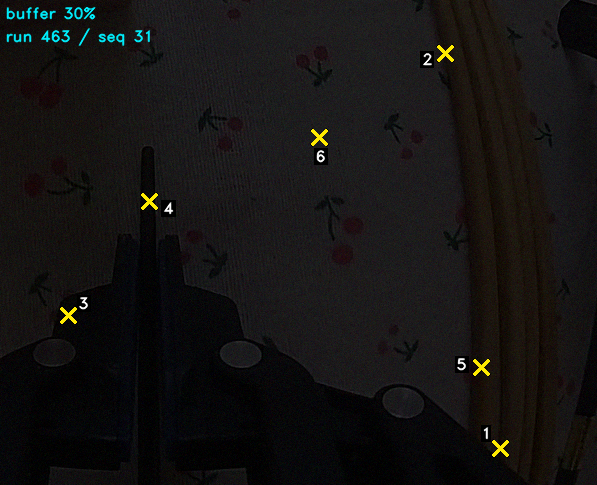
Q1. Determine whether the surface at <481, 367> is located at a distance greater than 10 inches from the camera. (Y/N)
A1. N

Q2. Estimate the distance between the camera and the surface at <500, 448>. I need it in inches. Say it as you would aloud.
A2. six inches

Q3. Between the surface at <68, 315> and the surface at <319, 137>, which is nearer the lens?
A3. the surface at <68, 315>

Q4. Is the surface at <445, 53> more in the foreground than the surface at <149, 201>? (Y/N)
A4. N

